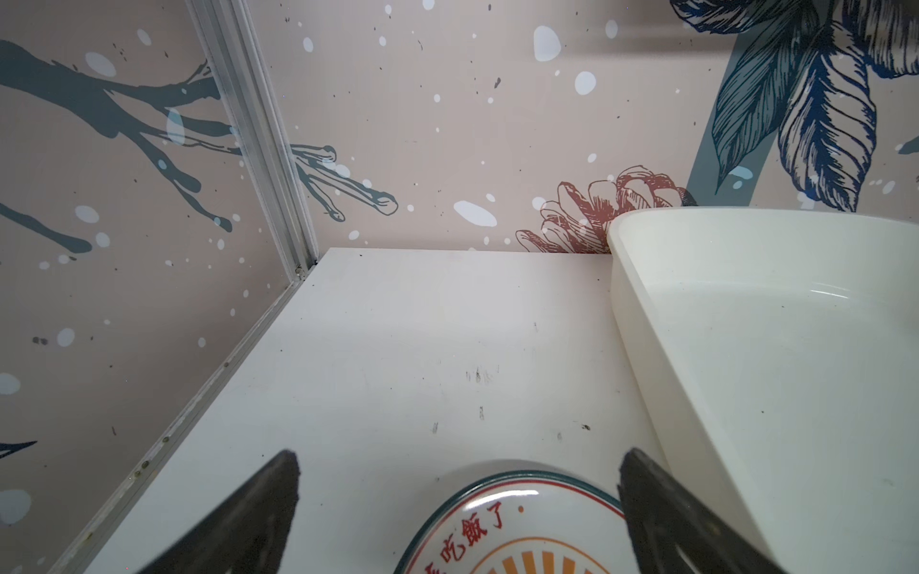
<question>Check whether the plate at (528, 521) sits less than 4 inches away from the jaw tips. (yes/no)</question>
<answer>no</answer>
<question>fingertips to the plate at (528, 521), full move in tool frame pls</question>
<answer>right 1.8 inches; down 5.3 inches; forward 2.2 inches</answer>
